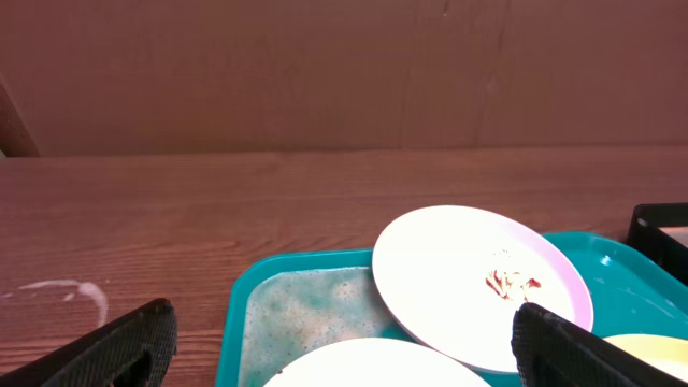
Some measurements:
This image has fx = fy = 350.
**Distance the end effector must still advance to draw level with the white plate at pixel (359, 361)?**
About 7.4 cm

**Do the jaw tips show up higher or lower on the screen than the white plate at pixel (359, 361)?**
Higher

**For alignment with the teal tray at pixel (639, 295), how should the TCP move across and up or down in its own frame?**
Right by 28.0 cm, down by 15.9 cm

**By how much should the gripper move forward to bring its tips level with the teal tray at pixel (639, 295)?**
About 18.4 cm

